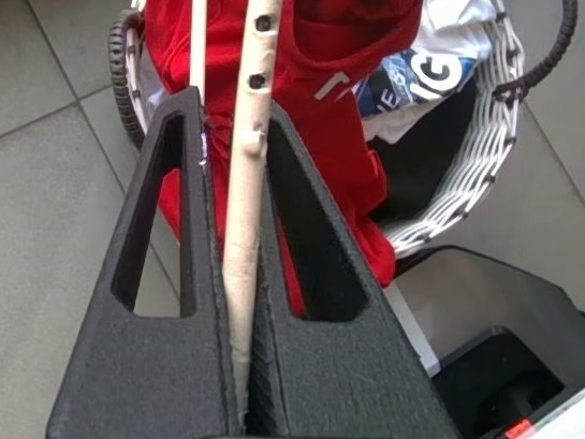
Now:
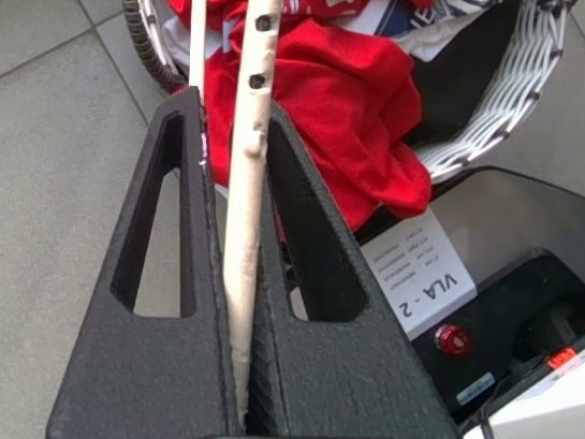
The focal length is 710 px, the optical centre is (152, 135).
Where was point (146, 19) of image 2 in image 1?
[132, 94]
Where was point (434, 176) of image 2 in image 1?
[398, 251]
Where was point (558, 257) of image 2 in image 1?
[517, 335]
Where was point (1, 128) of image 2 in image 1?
out of view
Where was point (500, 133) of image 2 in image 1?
[459, 213]
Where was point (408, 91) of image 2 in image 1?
[376, 168]
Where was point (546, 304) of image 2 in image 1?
[506, 382]
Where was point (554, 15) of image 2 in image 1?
[507, 105]
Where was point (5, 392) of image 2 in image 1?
out of view
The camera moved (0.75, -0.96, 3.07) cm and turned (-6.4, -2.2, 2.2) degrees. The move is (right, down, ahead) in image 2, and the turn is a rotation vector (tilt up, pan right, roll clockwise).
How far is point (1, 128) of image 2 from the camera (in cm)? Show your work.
In image 1: out of view, so can't triangulate
Depth ≈ 86.1 cm
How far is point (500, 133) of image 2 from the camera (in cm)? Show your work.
In image 1: (459, 213)
Lens distortion: small
Corrected for the turn = (459, 213) rotated by (6.4, 2.2, -2.2) degrees = (492, 122)
Parallax in y = 122 − 133 = -11 px
Pixels from centre = 122 − 135 = -13 px
Depth = (focal length × move down − pixels from centre × move ahead) ÷ parallax = (710 × (-0.96) − (-13) × 3.07) ÷ (-11) = (-681.6 − (-39.91)) ÷ (-11) = -641.69 ÷ (-11) = 58.3 cm
